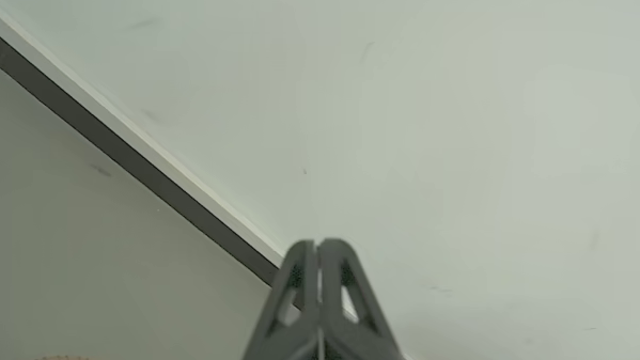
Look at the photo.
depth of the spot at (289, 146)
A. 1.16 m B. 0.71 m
B
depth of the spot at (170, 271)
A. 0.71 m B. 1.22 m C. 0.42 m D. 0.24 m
A
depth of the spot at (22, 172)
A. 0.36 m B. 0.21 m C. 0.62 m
C
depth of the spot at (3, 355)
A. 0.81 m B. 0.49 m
B
